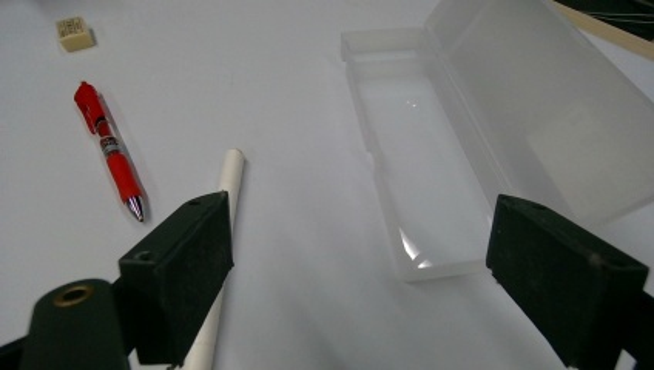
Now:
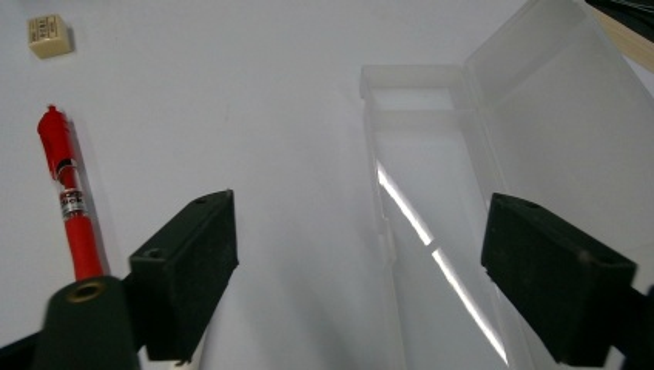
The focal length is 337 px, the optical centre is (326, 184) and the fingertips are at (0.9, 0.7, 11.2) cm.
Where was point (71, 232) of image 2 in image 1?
[112, 166]
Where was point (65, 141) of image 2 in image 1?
[98, 104]
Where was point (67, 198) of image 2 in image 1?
[106, 142]
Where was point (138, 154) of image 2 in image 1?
[160, 113]
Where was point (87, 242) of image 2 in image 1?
[127, 171]
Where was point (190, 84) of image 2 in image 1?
[197, 60]
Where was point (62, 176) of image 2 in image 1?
[99, 128]
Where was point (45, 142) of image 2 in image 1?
[81, 106]
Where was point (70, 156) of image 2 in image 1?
[104, 114]
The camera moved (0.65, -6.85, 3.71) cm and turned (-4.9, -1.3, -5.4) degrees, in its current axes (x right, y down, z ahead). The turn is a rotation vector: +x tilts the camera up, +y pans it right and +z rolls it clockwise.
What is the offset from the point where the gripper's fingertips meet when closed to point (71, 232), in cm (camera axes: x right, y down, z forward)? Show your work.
Match in image 1: (112, 166)
Lens distortion: small
Without the rotation = (112, 166) rotated by (4.9, 1.3, 5.4) degrees = (124, 118)
Disparity in y = 118 - 232 = -114 px
Pixels from centre = 118 - 184 = -66 px
Depth = (focal length × move down - pixels from centre × move ahead) / disparity = (337 × (-6.85) - (-66) × 3.71) / (-114) = (-2308.45 - (-244.86)) / (-114) = -2063.59 / (-114) = 18.1 cm
Right of the camera ≈ -13.9 cm
Down from the camera ≈ 2.6 cm
Offset = (right, down, depth) - fingertips = (-13.9, 2.6, 18.1) - (0.9, 0.7, 11.2) = (-14.8, 1.9, 6.9) cm
Between the fingers? no
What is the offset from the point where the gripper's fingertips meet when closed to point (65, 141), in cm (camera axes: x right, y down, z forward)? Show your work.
Match in image 1: (98, 104)
Lens distortion: small
Without the rotation = (98, 104) rotated by (4.9, 1.3, 5.4) degrees = (113, 53)
Disparity in y = 53 - 141 = -88 px
Pixels from centre = 53 - 184 = -131 px
Depth = (focal length × move down - pixels from centre × move ahead) / disparity = (337 × (-6.85) - (-131) × 3.71) / (-88) = (-2308.45 - (-486.01)) / (-88) = -1822.44 / (-88) = 20.7 cm
Right of the camera ≈ -16.2 cm
Down from the camera ≈ -2.7 cm
Offset = (right, down, depth) - fingertips = (-16.2, -2.7, 20.7) - (0.9, 0.7, 11.2) = (-17.1, -3.4, 9.5) cm
Between the fingers? no
